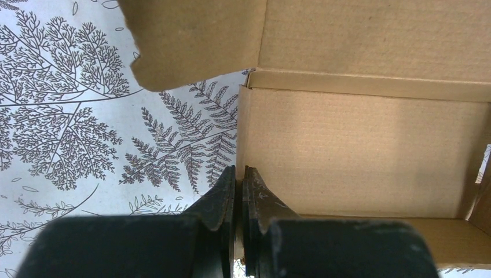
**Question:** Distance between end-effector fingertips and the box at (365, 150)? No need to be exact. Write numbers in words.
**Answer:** Nine centimetres

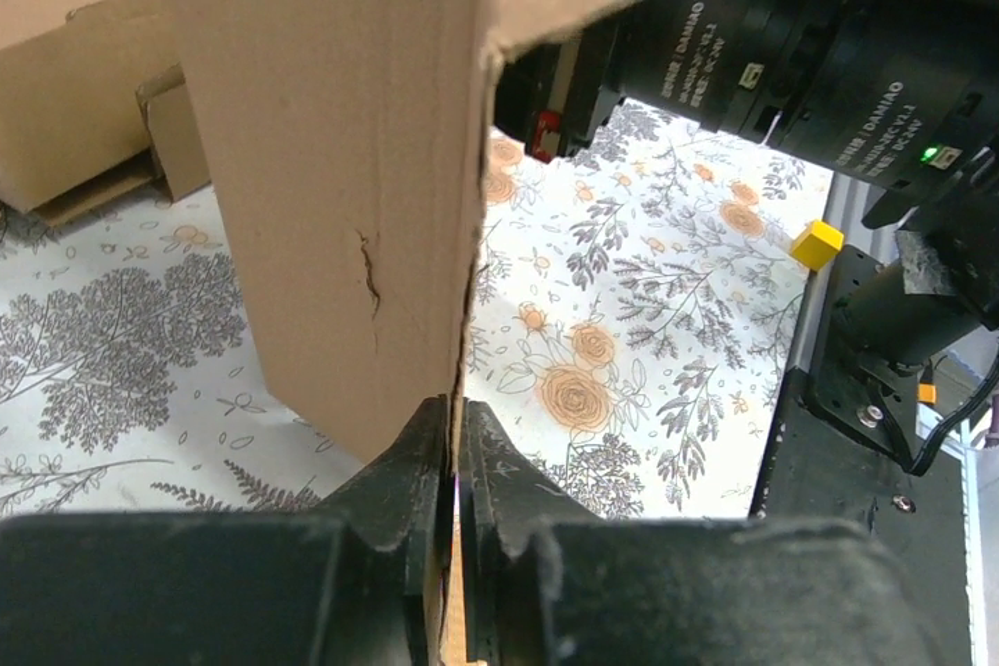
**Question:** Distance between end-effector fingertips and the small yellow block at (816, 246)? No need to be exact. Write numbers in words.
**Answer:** Forty-two centimetres

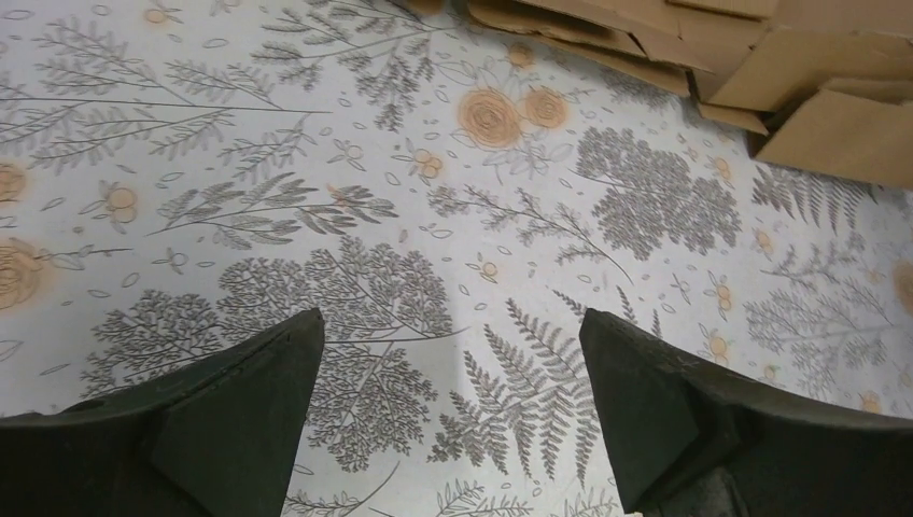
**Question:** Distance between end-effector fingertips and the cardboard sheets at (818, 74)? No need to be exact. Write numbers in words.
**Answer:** Thirty-one centimetres

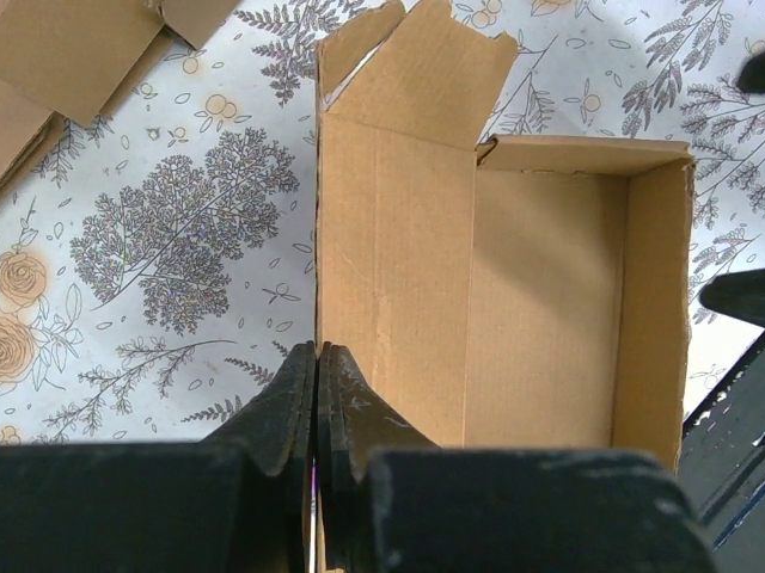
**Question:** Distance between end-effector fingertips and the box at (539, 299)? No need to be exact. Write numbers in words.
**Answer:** Eighteen centimetres

